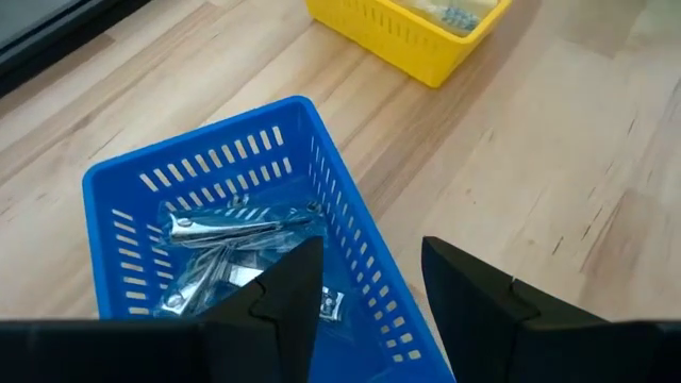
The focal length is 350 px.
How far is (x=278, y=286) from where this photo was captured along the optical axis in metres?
0.072

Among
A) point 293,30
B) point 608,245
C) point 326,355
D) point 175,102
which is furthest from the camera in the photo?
point 293,30

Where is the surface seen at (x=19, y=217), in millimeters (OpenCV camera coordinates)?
(-196, 14, 206)

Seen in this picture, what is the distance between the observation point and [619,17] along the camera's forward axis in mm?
285

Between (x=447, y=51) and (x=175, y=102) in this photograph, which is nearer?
(x=447, y=51)

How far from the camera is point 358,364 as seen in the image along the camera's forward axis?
173 mm

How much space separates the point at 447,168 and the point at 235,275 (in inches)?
5.65

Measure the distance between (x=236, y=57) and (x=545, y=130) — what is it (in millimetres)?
231

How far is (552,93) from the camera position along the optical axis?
251mm

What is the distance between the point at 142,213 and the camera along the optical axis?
17.9cm

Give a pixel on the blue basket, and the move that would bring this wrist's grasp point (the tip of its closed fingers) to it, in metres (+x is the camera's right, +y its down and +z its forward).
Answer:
(117, 192), offset (-0.118, -0.020, 0.053)

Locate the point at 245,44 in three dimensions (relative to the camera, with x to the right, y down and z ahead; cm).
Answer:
(-7.7, -11.9, 27.0)

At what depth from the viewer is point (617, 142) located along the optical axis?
0.763 ft

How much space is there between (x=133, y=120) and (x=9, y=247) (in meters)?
0.103

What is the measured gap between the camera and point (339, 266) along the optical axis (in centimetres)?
19.4

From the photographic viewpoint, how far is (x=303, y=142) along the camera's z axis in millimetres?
189

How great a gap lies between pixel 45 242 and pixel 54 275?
2.3 centimetres

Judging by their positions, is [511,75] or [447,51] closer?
[447,51]
